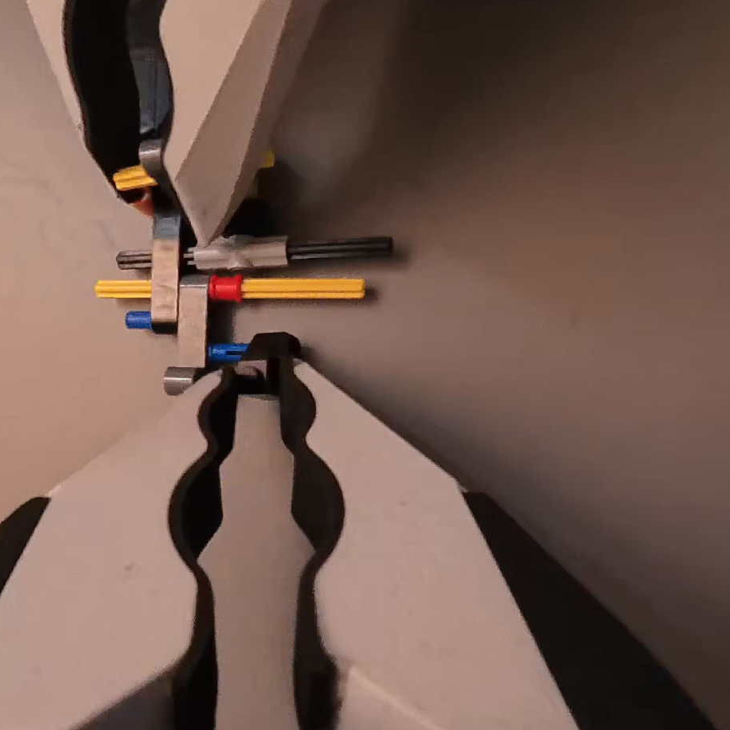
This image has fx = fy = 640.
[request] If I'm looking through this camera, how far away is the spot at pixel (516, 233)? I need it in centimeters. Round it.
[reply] Around 16 centimeters.
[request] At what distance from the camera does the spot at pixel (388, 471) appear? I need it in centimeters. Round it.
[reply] 10 centimeters.
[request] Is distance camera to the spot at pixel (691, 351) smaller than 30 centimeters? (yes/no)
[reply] yes
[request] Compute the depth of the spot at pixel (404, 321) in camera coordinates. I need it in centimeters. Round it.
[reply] Close to 16 centimeters.
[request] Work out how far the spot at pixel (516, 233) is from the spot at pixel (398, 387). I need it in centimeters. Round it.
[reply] Estimated: 4 centimeters.
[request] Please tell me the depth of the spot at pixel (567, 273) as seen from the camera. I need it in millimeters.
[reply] Approximately 160 millimeters.
